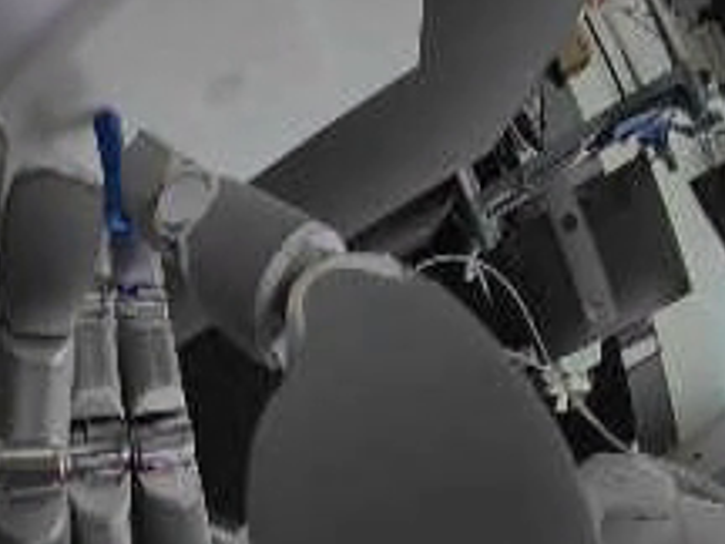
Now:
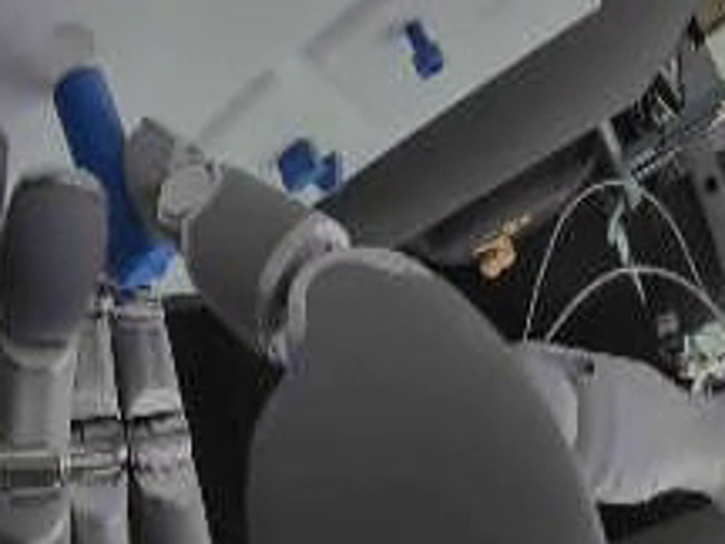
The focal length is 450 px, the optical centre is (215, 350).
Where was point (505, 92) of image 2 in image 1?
[308, 167]
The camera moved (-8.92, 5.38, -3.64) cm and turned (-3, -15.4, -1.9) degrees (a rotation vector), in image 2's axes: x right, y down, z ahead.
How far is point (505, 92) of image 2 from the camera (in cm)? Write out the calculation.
In image 1: (308, 167)
Lens distortion: too large to triangulate
Depth ≈ 28.7 cm
